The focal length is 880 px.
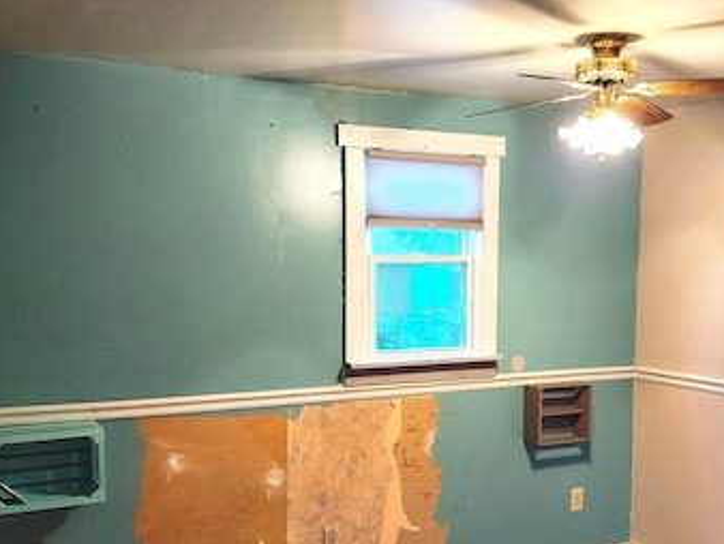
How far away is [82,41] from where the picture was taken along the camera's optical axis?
10.7ft

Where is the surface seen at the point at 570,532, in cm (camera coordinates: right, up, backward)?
(111, -138, -450)

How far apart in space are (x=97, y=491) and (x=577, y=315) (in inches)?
97.2

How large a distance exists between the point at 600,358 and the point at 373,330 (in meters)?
1.30

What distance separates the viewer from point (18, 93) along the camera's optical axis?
346 cm

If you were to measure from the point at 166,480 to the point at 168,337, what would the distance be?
0.60m

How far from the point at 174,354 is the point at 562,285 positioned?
6.50ft

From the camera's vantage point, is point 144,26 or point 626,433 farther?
point 626,433

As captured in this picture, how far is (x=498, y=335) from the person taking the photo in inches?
170

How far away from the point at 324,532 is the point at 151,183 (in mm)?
1697

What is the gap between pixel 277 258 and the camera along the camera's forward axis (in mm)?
3866

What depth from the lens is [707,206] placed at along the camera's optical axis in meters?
4.19

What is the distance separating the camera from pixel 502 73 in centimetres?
361

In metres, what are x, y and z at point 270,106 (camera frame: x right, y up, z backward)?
(-0.38, 0.70, -3.84)

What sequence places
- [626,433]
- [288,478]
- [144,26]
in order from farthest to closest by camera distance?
1. [626,433]
2. [288,478]
3. [144,26]

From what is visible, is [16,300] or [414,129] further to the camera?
[414,129]

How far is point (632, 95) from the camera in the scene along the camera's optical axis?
300 cm

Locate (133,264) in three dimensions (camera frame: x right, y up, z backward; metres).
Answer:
(-0.91, 0.02, -3.64)

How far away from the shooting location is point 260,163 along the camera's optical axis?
3830 mm

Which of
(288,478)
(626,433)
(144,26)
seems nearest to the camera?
(144,26)

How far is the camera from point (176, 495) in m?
3.69

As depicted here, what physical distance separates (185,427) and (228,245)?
782 mm
